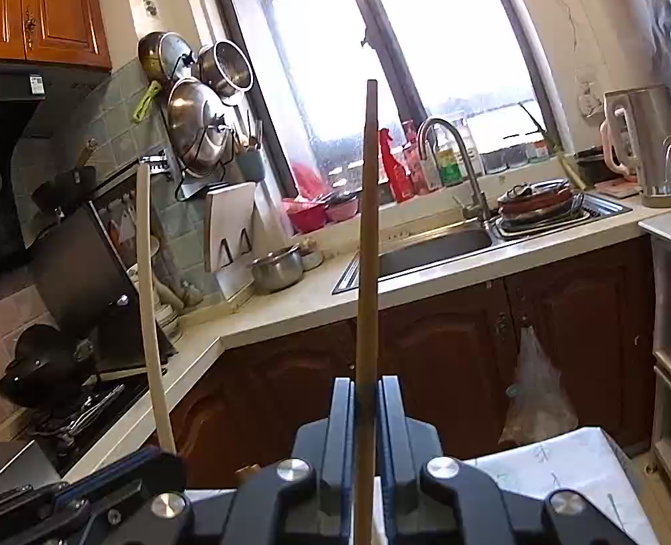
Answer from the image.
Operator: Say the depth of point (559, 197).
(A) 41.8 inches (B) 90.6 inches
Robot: (A)
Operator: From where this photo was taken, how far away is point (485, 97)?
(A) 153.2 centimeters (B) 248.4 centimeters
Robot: (A)
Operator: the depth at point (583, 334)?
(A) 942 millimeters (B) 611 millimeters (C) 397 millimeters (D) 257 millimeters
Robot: (A)
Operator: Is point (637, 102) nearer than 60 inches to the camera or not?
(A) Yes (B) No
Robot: (A)
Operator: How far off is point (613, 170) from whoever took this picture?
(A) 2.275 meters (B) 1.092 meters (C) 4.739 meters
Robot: (B)
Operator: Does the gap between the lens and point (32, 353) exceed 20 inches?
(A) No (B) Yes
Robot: (B)
